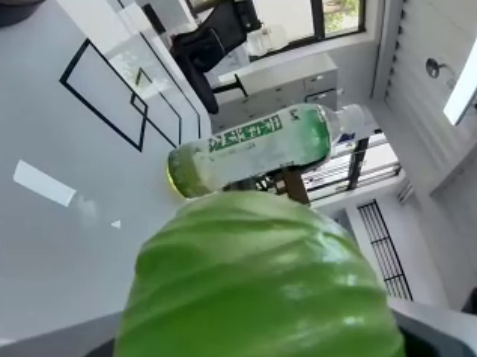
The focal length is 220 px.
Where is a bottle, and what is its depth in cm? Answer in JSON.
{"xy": [295, 137], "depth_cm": 22.1}
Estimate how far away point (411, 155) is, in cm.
306.5
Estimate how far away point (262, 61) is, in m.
2.862
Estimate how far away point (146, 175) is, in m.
0.204
